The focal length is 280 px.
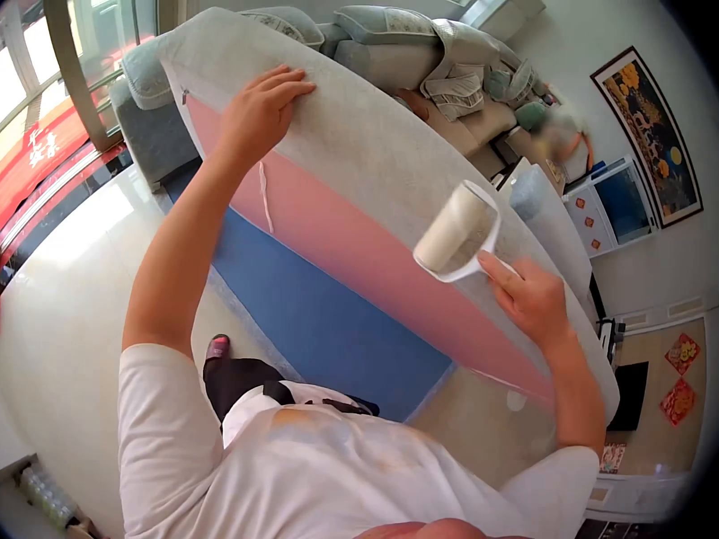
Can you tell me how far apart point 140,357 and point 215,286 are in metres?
0.91

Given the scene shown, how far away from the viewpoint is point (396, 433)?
0.30 metres

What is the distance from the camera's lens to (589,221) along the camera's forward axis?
7.623 feet

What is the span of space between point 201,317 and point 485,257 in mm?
1203

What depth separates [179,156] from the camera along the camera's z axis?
33.47 inches

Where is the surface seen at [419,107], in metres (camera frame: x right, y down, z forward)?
(0.332, -0.846, 1.247)

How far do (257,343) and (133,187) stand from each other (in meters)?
1.66

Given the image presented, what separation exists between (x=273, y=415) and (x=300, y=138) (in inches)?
13.72

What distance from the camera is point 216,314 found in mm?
1071

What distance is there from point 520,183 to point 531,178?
0.07m

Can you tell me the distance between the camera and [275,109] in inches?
9.70

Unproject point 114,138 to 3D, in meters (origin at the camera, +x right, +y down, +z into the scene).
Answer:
(-1.381, -0.770, 0.960)

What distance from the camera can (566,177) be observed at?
2236mm

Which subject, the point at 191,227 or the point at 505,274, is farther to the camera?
the point at 505,274

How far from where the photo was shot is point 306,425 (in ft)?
0.91

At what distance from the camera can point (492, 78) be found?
1.73m

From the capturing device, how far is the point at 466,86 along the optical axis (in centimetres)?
150.4

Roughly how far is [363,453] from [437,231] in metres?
0.26

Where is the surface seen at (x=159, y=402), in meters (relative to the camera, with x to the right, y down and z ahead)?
(-0.166, 0.114, 0.167)
